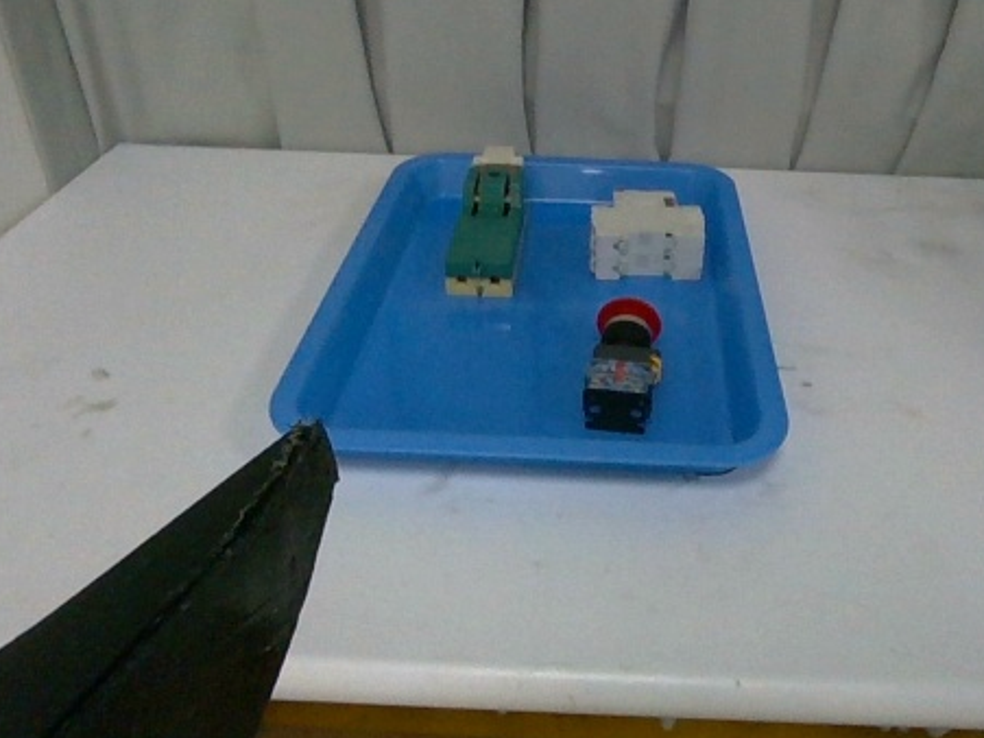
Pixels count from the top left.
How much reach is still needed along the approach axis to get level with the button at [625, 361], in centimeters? 30.2 centimeters.
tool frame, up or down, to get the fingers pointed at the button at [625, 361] Down.
